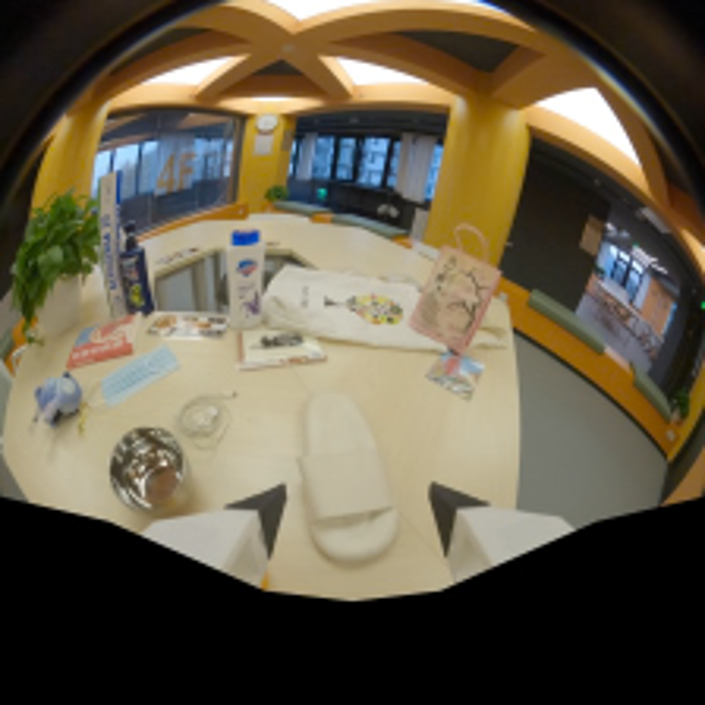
Estimate how far from the lens the paper bag at (457,300) is. Answer in cm.
=> 57.0 cm
Please tell me the depth of the white bag at (354,306) as seen from the camera. Answer in cm.
=> 67.9 cm
How far does the camera sit from the pale wooden table at (457,432)? Answer in cm.
=> 41.4 cm
Depth check: is the bottle at (247,275) in front of the shiny metal bowl at (146,467) from the camera's point of view? Reply YES or NO.
=> NO
How far is it from the surface at (530,203) over to the surface at (124,350)? Answer in cm.
=> 429.7 cm
Compare the depth of the surface at (546,401) and the white shoe at (341,473). Which is farther?
=> the surface at (546,401)
What's the distance to the surface at (325,489) from the camera position? Answer in cm.
=> 26.9 cm
